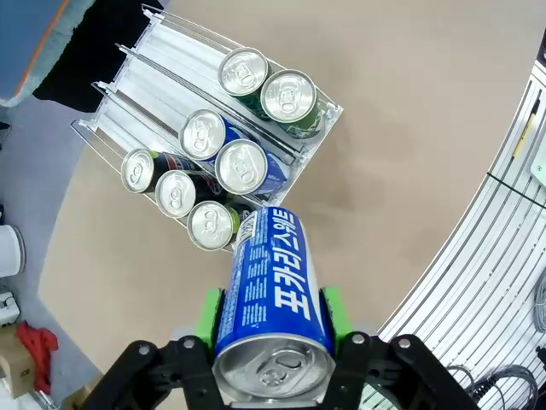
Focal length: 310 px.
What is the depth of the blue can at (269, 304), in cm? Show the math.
True span ≈ 4.7 cm
Edge pixels: (222, 304), (325, 304)
Span in pixels = 325 - 222 = 103 px
Distance = focal length * true span / span in pixels = 310 * 4.7 / 103 = 14.1 cm
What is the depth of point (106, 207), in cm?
49.5
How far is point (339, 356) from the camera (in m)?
0.10
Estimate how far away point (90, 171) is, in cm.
50.2
